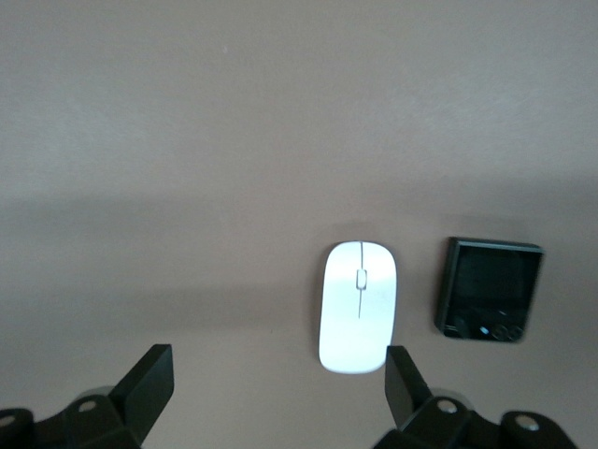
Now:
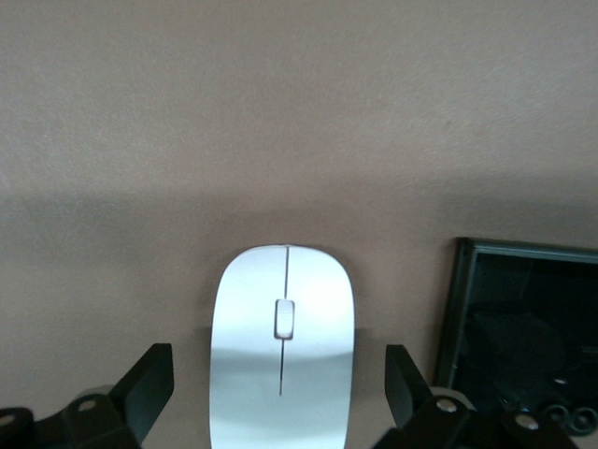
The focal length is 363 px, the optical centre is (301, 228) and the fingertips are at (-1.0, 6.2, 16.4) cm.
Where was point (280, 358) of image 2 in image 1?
[359, 299]
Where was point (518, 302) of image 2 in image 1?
[481, 273]
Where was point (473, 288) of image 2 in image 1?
[457, 267]
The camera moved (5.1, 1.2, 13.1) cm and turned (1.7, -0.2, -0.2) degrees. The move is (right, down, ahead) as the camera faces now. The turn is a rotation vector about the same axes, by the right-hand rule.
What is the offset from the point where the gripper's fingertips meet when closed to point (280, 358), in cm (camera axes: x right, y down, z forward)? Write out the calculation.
Same point in image 1: (359, 299)
Lens distortion: small
With the camera's turn undone = (359, 299) rotated by (-1.7, 0.2, 0.2) degrees = (360, 311)
Shift in x = 360 − 280 = 80 px
Pixels from centre = 360 − 301 = 59 px
Depth = (focal length × move right − pixels from centre × move ahead) ÷ shift = (363 × 5.1 − 59 × 13.1) ÷ 80 = (1851.3 − 772.9) ÷ 80 = 1078.4 ÷ 80 = 13.5 cm
Right of the camera = (x − centre x) × depth ÷ focal length = (280 − 301) × 13.5 ÷ 363 = -0.8 cm
Down from the camera = (y − centre y) × depth ÷ focal length = (358 − 228) × 13.5 ÷ 363 = 4.8 cm
From the fingertips = (right, down, depth) − fingertips = (-0.8, 4.8, 13.5) − (-1.0, 6.2, 16.4) = (0.2, -1.4, -2.9) cm
Would the fingertips close on that exact spot? maybe
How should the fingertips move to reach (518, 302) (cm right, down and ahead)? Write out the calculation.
Same point in image 1: (481, 273)
Lens distortion: small
With the camera's turn undone = (481, 273) rotated by (-1.7, 0.2, 0.2) degrees = (483, 285)
Shift in x = 483 − 518 = -35 px
Pixels from centre = 483 − 301 = 182 px
Depth = (focal length × move right − pixels from centre × move ahead) ÷ shift = (363 × 5.1 − 182 × 13.1) ÷ (-35) = (1851.3 − 2384.2) ÷ (-35) = -532.9 ÷ (-35) = 15.2 cm
Right of the camera = (x − centre x) × depth ÷ focal length = (518 − 301) × 15.2 ÷ 363 = 9.1 cm
Down from the camera = (y − centre y) × depth ÷ focal length = (302 − 228) × 15.2 ÷ 363 = 3.1 cm
From the fingertips = (right, down, depth) − fingertips = (9.1, 3.1, 15.2) − (-1.0, 6.2, 16.4) = (10.1, -3.1, -1.2) cm
Would the fingertips close on that exact spot? no
